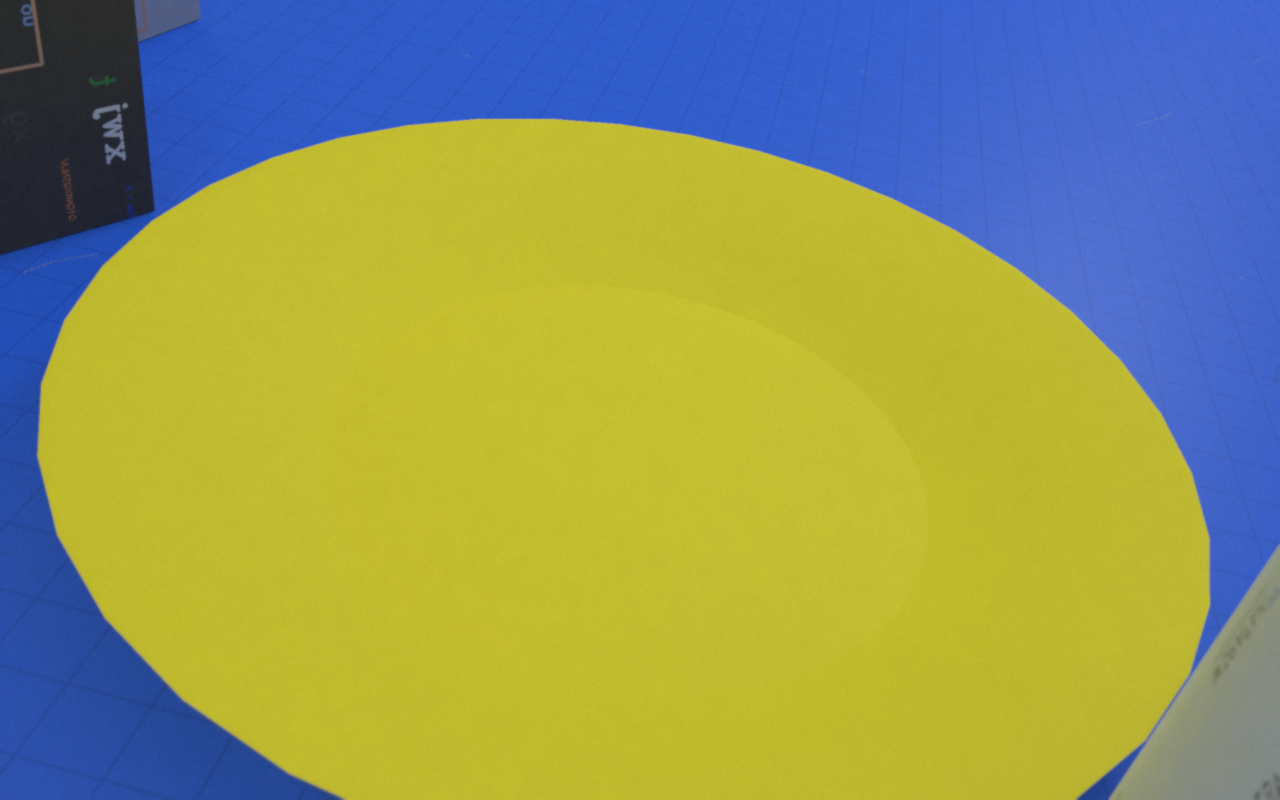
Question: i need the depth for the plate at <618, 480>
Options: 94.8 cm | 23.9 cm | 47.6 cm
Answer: 23.9 cm

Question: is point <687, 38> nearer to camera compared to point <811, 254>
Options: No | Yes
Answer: No

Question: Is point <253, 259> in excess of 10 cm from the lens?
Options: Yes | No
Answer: Yes

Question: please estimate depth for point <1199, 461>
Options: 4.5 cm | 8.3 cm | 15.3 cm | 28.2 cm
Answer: 28.2 cm

